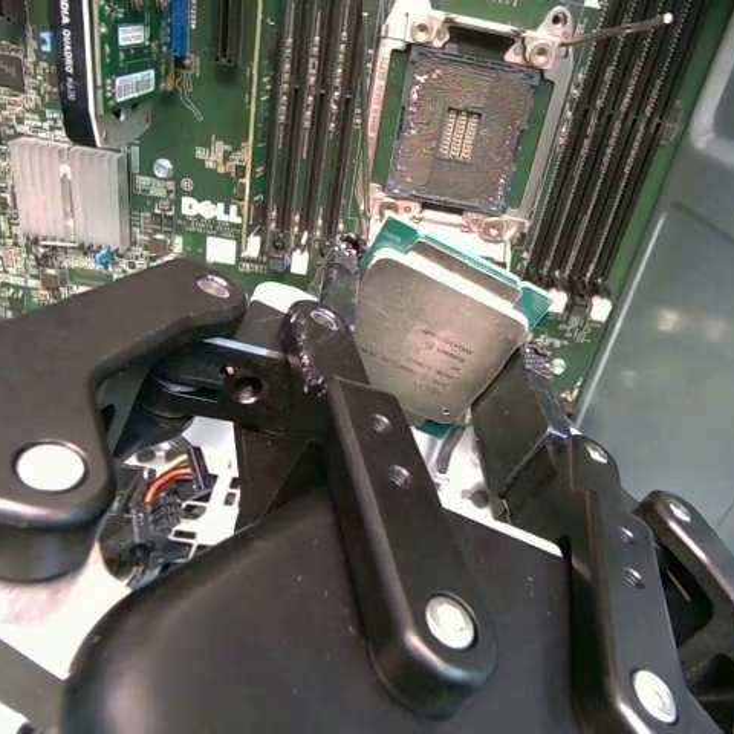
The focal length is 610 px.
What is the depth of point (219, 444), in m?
0.356
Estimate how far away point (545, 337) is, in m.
0.295
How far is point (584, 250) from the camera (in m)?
0.269
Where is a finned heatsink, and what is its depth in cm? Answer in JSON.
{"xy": [71, 187], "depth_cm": 25.3}
